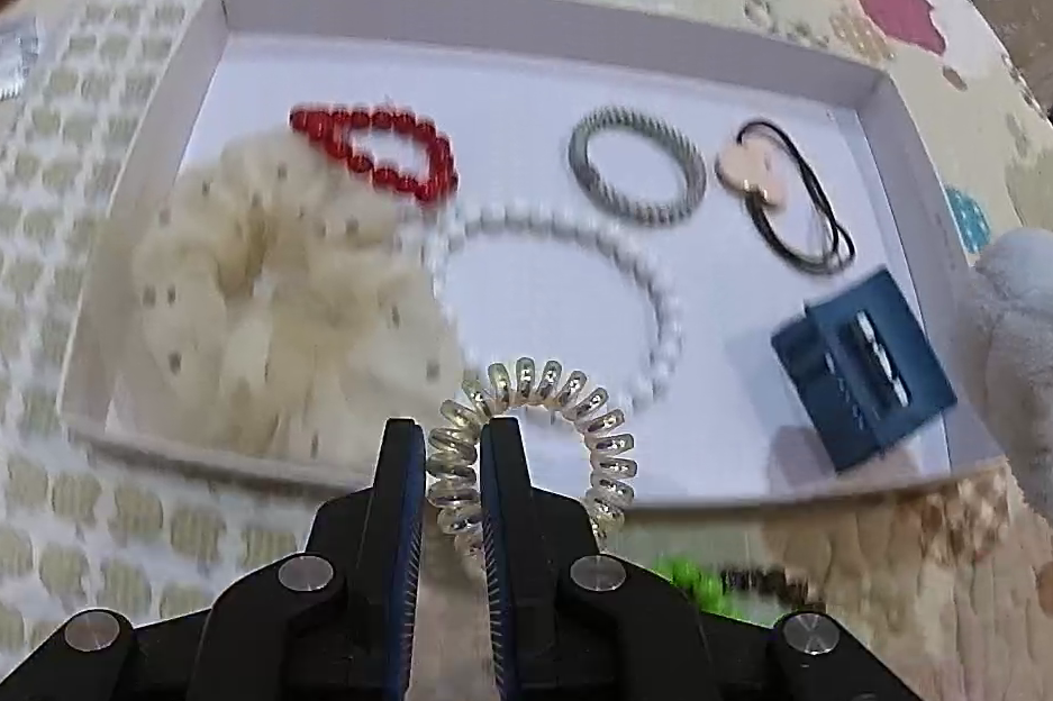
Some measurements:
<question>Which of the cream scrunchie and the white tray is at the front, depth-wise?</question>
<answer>the cream scrunchie</answer>
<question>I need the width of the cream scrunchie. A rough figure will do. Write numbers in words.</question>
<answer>ninety-nine millimetres</answer>
